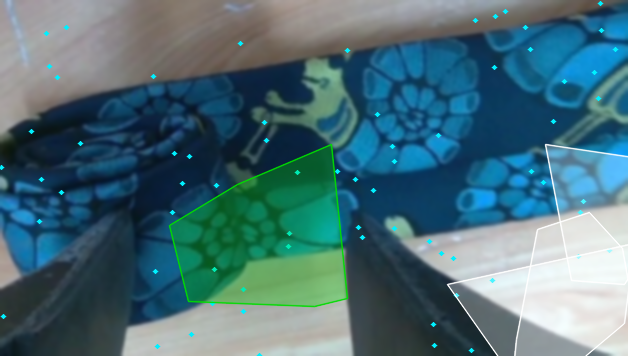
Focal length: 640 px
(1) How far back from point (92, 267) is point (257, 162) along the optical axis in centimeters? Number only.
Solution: 6
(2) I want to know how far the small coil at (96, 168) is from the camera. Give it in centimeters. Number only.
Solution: 14
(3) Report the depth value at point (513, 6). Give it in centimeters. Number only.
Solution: 16
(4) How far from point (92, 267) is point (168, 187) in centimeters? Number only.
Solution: 4
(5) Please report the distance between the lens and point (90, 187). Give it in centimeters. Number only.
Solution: 13
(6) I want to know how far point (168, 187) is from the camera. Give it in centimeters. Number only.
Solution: 14
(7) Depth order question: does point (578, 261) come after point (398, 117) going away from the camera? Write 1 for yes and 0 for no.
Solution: 1
